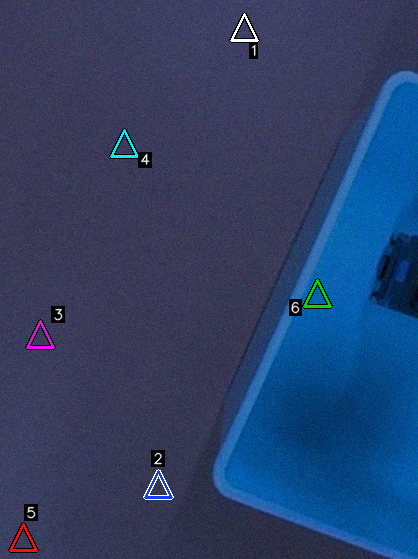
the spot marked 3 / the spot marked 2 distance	75 mm
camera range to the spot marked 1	285 mm
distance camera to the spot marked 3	289 mm
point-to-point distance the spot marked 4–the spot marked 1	66 mm
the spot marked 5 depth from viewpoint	294 mm
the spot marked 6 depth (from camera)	295 mm
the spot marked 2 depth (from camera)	296 mm
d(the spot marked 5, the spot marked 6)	149 mm
